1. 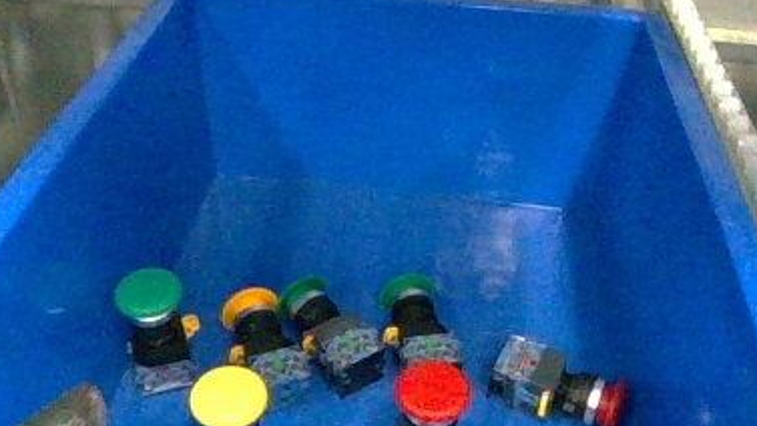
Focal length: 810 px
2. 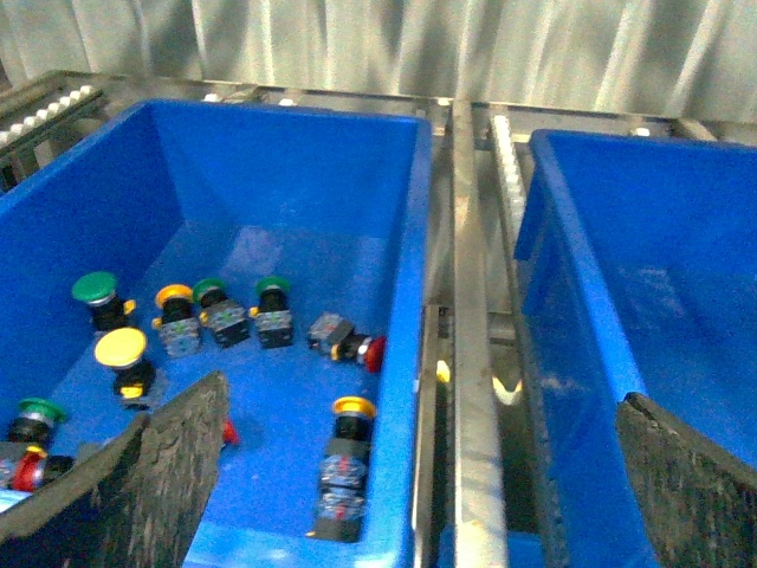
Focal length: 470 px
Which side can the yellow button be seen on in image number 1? Left.
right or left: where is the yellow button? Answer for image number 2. Left.
